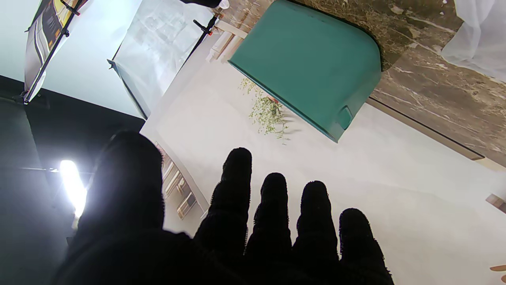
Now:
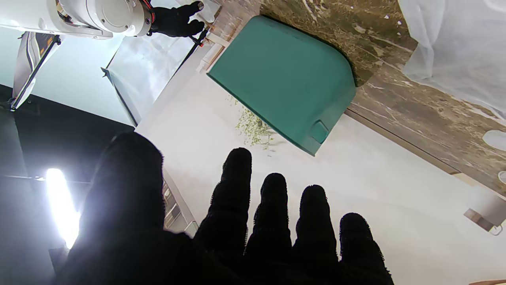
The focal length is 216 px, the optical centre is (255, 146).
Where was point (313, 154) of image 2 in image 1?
[336, 140]
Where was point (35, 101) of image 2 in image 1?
[44, 95]
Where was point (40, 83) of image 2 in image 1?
[49, 76]
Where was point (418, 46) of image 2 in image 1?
[463, 26]
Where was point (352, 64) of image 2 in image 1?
[381, 48]
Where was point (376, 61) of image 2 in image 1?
[410, 43]
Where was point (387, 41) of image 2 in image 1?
[426, 22]
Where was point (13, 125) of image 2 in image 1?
[25, 118]
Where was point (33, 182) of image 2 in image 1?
[48, 174]
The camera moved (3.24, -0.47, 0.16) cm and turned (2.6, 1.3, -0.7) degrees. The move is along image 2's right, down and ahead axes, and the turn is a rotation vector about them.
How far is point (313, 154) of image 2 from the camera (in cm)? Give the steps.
Same point in image 1: (336, 140)
Lens distortion: small
Corrected for the turn = (336, 140) rotated by (-2.6, -1.3, 0.7) degrees = (330, 151)
Disparity in x = 330 − 313 = 17 px
Pixels from centre = 330 − 255 = 75 px
Depth = (focal length × move right − pixels from centre × move ahead) / disparity = (216 × 3.24 − 75 × 0.16) / 17 = (699.84 − 12) / 17 = 687.84 / 17 = 40.5 cm
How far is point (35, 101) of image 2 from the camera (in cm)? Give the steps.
Same point in image 1: (44, 95)
Lens distortion: too large to triangulate
Estimated depth ≈ 292.2 cm
